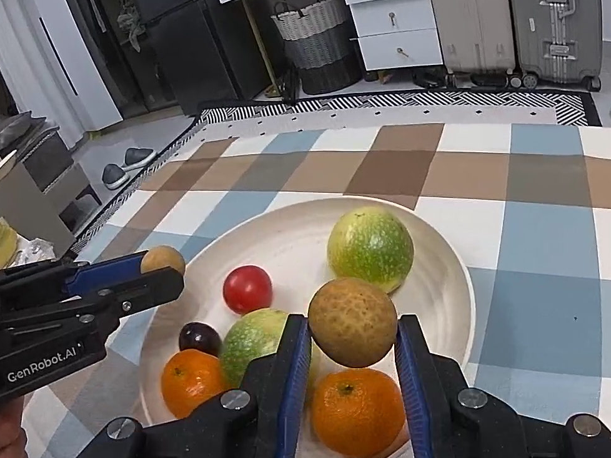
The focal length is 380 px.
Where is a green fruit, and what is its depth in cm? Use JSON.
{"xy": [369, 244], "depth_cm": 19.6}
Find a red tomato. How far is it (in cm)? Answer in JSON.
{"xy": [247, 289], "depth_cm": 21.8}
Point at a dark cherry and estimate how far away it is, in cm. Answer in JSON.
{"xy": [195, 334], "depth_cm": 20.3}
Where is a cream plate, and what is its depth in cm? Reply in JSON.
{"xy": [282, 241], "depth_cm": 27.5}
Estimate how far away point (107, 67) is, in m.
2.594
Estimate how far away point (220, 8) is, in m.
1.812
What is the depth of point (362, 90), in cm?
181.7
